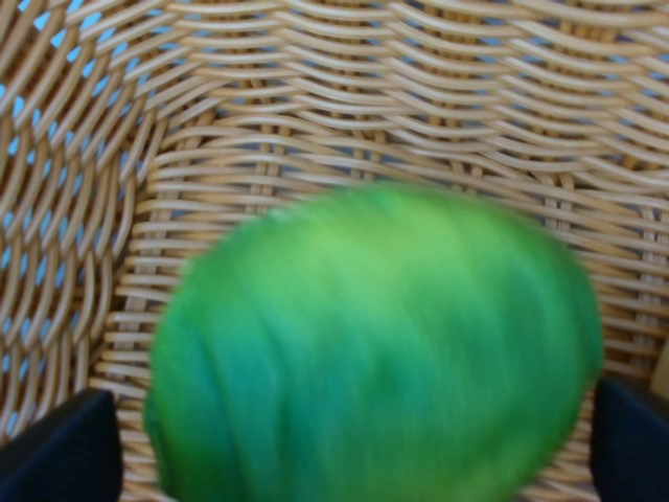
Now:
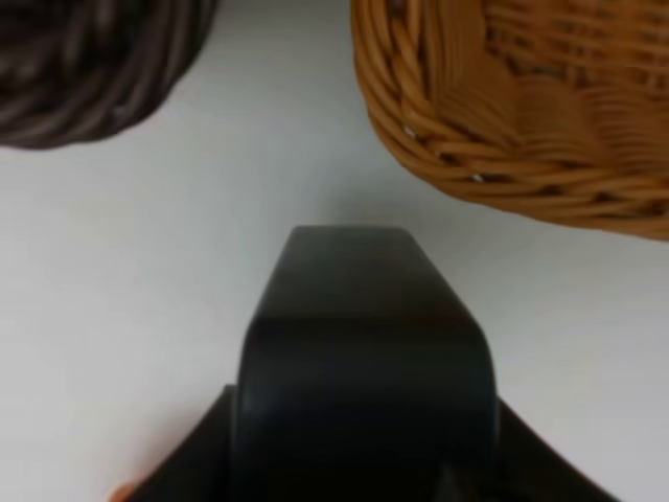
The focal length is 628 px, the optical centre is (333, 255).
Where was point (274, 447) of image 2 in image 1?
moved
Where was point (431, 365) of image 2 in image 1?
moved
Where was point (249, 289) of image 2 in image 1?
out of view
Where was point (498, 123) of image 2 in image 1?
out of view
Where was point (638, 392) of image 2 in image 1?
out of view
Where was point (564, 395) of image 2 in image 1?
out of view
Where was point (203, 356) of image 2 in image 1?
out of view
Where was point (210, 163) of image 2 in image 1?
out of view
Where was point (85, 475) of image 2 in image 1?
out of view
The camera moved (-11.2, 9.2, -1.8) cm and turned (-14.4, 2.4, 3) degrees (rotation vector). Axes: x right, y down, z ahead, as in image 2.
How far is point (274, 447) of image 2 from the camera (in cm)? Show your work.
Match in image 1: it moved, so can't triangulate
Depth by eye ≈ 8.4 cm
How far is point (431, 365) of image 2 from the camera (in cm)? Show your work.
Match in image 1: it moved, so can't triangulate
Depth by eye ≈ 8.6 cm
